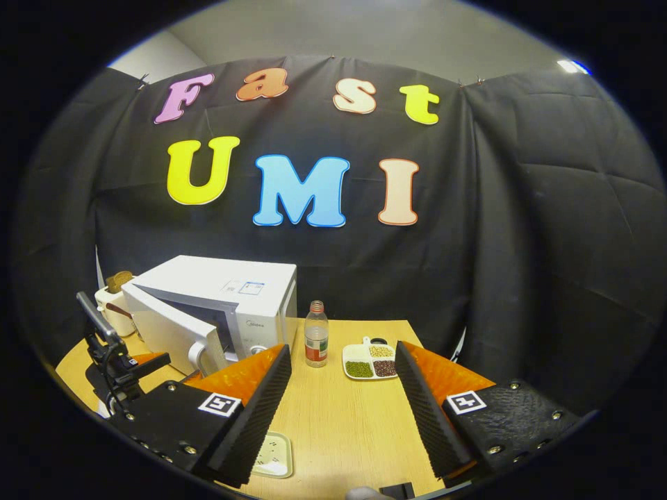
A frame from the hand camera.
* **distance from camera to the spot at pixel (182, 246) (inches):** 30.3
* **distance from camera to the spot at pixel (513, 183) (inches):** 24.1
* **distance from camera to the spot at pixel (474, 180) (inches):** 31.0
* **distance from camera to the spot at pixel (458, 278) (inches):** 34.0
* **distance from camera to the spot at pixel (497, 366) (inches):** 23.6
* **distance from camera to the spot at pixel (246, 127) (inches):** 28.2
